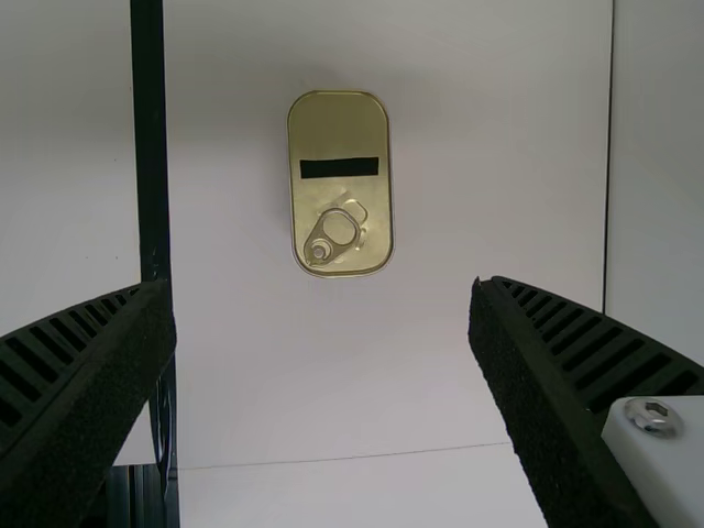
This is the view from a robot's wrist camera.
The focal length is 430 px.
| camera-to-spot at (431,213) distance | 293 mm |
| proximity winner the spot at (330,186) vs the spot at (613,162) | the spot at (330,186) |
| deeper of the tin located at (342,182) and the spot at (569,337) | the tin located at (342,182) |
